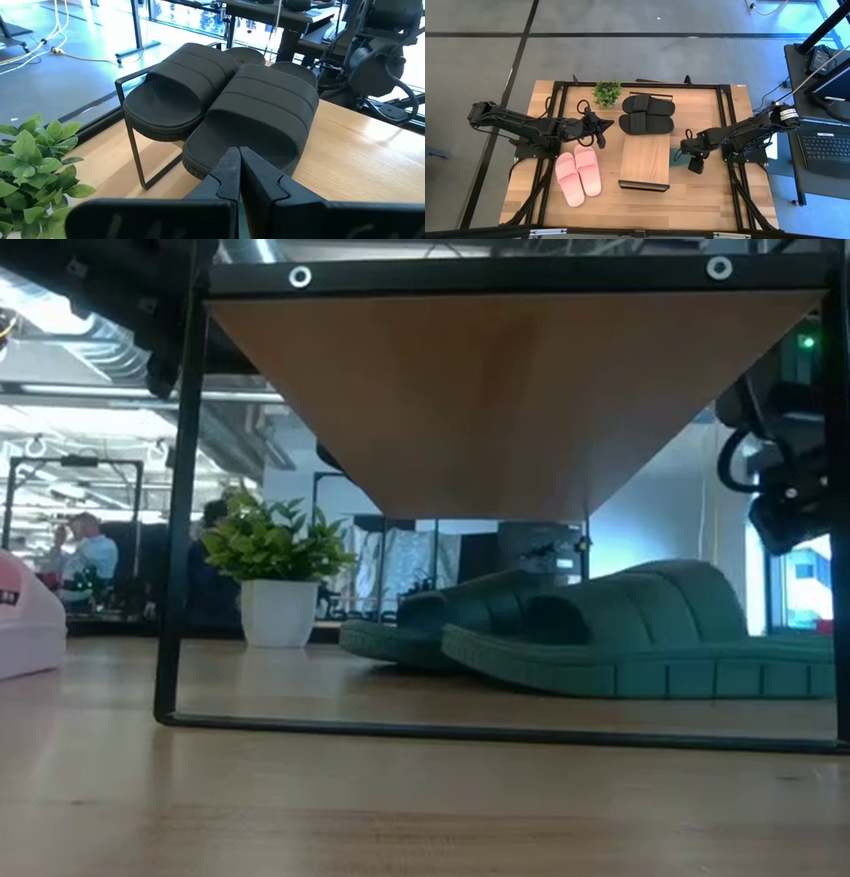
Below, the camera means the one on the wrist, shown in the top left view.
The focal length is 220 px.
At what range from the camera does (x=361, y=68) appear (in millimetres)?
339

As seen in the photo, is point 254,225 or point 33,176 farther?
point 33,176

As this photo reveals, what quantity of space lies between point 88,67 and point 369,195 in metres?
3.210

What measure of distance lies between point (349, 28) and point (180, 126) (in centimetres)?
52.0

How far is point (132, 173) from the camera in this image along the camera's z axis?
0.347 m

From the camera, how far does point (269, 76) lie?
0.222m

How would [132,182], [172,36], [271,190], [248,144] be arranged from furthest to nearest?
[172,36] → [132,182] → [248,144] → [271,190]

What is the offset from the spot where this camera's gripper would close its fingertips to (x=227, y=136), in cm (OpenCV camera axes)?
(0.0, -0.6, 7.7)

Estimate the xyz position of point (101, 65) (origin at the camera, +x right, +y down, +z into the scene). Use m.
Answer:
(-1.515, -0.753, 2.852)

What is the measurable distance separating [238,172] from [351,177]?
0.177m

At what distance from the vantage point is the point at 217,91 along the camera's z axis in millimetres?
226

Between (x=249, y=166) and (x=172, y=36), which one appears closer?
(x=249, y=166)

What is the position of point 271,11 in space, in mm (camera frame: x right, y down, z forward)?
(270, -525, 1017)

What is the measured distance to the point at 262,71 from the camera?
0.228 meters

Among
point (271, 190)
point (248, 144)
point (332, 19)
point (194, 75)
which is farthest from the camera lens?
point (332, 19)

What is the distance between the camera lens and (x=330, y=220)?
3.7 cm

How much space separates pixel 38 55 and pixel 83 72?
2.560ft

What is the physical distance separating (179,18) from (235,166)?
3.545 metres

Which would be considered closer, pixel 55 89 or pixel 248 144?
pixel 248 144

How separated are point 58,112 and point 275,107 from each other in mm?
2330

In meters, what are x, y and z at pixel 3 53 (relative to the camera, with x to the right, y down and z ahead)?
(-2.656, -0.860, 2.684)

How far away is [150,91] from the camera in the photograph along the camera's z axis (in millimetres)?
216

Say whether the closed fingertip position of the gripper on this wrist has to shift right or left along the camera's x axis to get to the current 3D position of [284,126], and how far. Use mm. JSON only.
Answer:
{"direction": "right", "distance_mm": 49}

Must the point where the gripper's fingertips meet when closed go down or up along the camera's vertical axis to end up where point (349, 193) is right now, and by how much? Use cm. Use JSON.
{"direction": "down", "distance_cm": 4.5}

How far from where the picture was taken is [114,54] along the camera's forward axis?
3104 mm

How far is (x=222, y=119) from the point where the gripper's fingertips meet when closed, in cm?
8.7

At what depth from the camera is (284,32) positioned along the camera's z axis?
1020 millimetres
